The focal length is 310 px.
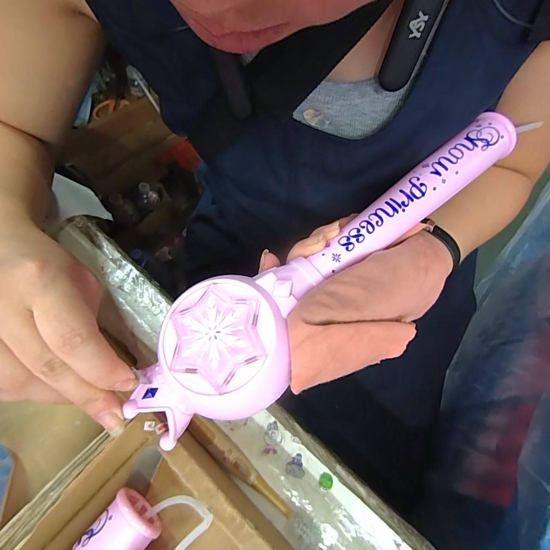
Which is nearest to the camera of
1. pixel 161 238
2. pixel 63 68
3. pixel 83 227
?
pixel 63 68

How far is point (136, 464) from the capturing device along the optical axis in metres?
0.231

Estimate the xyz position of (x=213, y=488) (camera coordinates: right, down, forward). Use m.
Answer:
(-0.036, 0.125, 0.181)

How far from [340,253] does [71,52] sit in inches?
9.72

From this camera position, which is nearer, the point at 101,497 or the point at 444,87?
the point at 444,87

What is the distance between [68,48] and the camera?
0.226m

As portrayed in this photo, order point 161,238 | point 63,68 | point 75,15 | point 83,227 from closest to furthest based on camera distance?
point 75,15
point 63,68
point 83,227
point 161,238

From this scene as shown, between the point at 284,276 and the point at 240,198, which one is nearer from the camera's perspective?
the point at 284,276

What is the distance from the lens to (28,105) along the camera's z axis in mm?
253

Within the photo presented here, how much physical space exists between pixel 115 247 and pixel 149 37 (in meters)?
0.198

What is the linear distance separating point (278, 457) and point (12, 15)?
0.356 meters

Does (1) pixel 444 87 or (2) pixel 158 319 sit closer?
(1) pixel 444 87

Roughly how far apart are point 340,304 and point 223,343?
0.071m

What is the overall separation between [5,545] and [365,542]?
0.719ft

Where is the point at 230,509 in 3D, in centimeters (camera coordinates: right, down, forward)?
(-2.5, 13.5, 17.7)

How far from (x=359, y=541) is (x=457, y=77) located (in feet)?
1.008

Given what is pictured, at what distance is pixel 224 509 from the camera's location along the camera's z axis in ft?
0.581

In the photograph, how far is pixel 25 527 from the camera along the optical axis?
17.4 centimetres

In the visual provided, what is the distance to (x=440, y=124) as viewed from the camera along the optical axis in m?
0.197

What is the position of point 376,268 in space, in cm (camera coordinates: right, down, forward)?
(6.4, -0.4, 19.6)

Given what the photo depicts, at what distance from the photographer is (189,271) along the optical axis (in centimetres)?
47.2

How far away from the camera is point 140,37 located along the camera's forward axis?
0.614ft

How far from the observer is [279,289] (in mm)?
189
